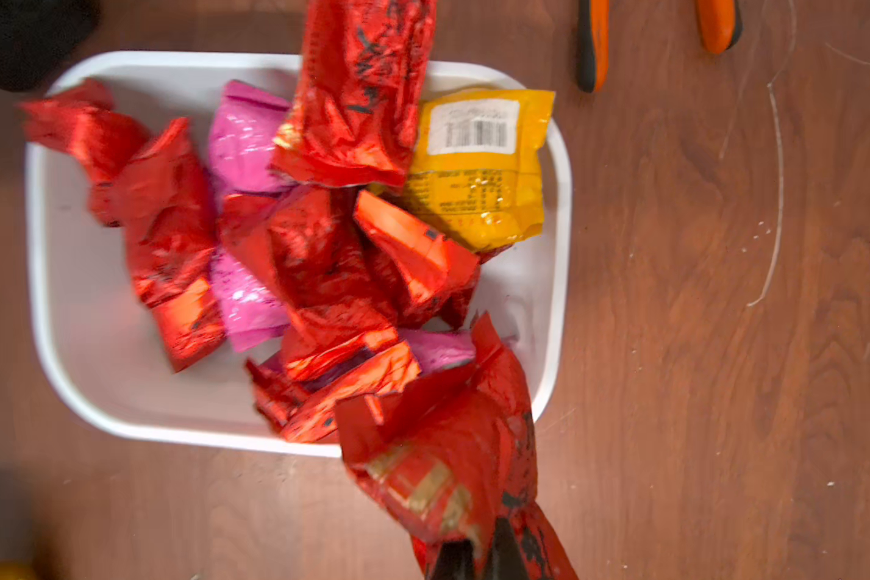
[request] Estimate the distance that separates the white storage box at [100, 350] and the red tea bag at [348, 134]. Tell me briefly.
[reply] ~6.9 inches
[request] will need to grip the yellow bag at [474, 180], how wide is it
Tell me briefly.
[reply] The yellow bag at [474, 180]: about 2.1 inches.
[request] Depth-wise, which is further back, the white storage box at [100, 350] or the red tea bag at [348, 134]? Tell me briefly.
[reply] The white storage box, it's more distant.
